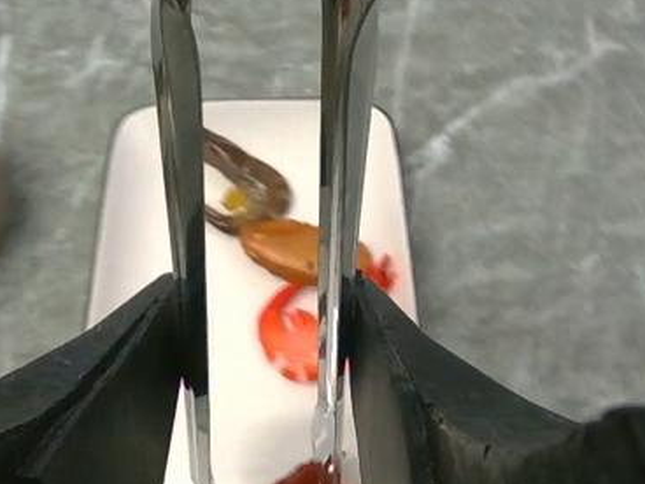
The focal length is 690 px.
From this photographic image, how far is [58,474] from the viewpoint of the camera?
0.071 meters

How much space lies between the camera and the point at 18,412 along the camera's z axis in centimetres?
7.7

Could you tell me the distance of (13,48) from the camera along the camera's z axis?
434 mm

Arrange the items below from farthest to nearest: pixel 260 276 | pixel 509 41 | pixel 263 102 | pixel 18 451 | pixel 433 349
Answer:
pixel 509 41 → pixel 263 102 → pixel 260 276 → pixel 433 349 → pixel 18 451

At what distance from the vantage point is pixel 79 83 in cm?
42.2

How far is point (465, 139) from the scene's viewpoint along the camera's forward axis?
0.408 m

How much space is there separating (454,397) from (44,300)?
0.312 meters

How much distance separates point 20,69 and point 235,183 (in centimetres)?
17.5

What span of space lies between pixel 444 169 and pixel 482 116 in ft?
0.155

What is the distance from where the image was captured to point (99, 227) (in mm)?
342

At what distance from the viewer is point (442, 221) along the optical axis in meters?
0.381

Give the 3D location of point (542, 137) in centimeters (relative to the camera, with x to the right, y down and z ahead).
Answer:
(12.9, -6.2, 41.0)

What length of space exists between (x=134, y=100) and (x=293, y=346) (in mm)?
192

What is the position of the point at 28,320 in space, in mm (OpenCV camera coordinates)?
(-151, 40, 347)

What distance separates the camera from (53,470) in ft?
0.228

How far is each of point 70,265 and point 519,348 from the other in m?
0.235

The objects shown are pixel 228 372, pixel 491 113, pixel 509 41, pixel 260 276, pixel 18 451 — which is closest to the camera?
pixel 18 451

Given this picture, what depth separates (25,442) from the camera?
6.7 centimetres

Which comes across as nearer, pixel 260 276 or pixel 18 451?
pixel 18 451

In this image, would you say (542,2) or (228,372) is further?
(542,2)

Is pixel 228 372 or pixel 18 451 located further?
pixel 228 372

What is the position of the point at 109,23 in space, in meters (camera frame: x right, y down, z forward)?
(-0.142, -0.146, 0.447)
